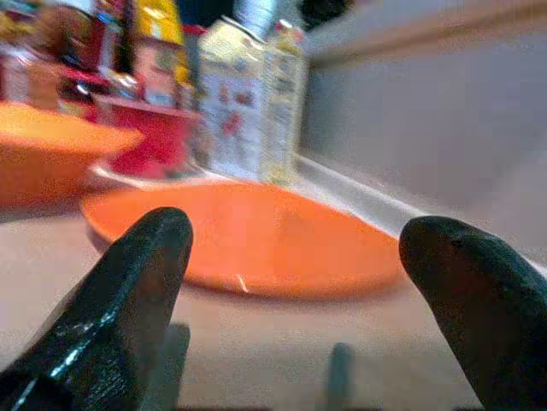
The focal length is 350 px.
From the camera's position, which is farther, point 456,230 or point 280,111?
point 280,111

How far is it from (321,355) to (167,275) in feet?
0.34

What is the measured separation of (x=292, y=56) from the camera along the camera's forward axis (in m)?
0.44

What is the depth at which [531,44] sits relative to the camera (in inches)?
9.49

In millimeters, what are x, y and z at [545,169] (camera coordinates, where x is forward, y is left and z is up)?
(222, -176, 20)

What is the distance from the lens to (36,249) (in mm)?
191

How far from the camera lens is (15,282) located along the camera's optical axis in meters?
0.16

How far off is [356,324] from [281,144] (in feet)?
1.11

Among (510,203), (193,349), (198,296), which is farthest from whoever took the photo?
(510,203)

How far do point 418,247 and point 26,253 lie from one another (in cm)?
19.9

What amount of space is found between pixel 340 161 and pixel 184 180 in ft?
0.72

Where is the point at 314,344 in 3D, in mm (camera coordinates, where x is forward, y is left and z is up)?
(159, -18, -66)

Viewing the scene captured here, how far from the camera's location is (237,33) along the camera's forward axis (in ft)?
1.64

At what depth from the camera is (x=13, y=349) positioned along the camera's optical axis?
0.404ft

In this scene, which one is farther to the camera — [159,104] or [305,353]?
[159,104]

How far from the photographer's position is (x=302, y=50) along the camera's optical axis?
448mm

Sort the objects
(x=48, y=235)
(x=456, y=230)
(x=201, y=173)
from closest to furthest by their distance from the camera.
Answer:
(x=456, y=230) < (x=48, y=235) < (x=201, y=173)

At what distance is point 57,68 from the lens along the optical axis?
0.45m

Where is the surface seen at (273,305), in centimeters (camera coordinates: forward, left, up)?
(17.7, 0.1, -5.4)

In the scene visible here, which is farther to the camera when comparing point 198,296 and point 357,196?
point 357,196

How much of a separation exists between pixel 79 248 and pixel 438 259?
194 mm

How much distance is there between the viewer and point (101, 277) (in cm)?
6.1

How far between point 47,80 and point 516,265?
54.9 cm
